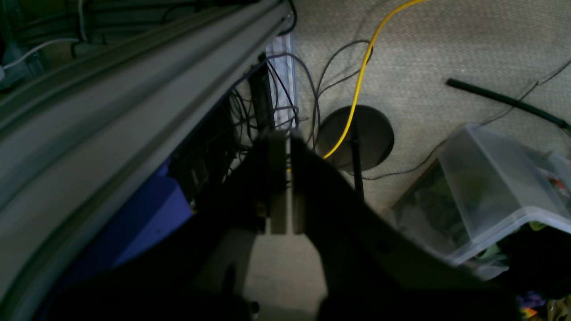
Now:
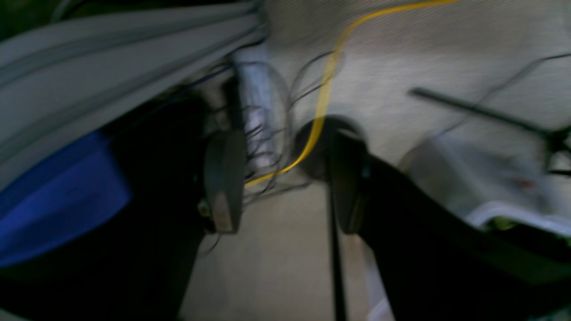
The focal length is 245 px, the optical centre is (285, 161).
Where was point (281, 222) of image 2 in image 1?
hidden
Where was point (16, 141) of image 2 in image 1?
[104, 187]
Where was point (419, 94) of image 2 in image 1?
[453, 86]
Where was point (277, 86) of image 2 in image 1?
[303, 76]
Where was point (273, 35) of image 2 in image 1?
[301, 22]
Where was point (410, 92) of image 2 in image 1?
[444, 84]
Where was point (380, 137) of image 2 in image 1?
[410, 129]
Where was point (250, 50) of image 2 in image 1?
[277, 39]
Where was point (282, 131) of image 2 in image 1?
[305, 120]
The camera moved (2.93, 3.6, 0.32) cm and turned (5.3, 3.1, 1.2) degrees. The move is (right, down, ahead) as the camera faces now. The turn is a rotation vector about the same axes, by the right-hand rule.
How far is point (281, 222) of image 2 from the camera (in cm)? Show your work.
Match in image 1: hidden, so can't triangulate
Depth by eye: about 91.3 cm
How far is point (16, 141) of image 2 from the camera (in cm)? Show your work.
Match in image 1: (104, 187)
Lens distortion: too large to triangulate
Depth by eye: about 11.3 cm
